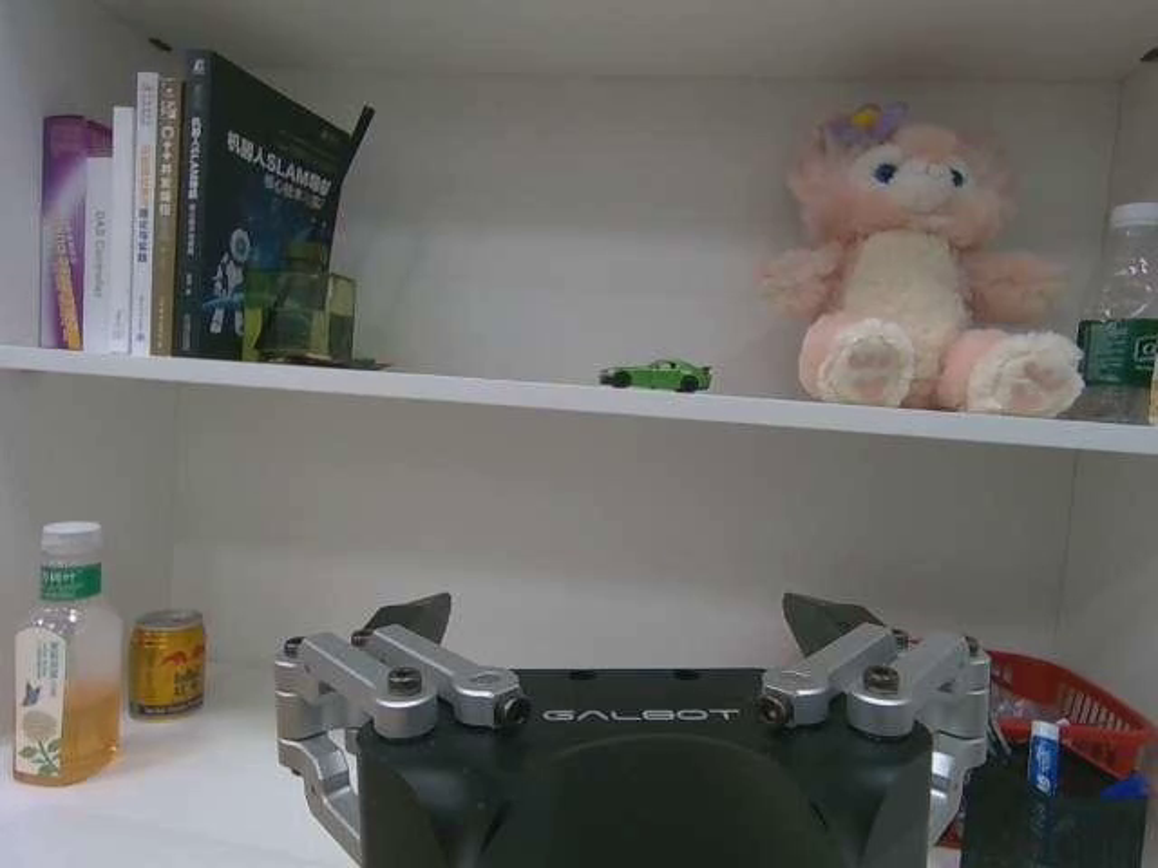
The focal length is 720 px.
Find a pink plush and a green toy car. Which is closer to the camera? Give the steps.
Pink plush: pixel (914, 272), depth ~ 57.1 cm
Green toy car: pixel (655, 375), depth ~ 51.9 cm
Comparison: 51.9 < 57.1
Answer: green toy car
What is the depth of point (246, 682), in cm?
77.2
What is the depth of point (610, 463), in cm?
74.8
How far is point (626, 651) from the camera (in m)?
0.758
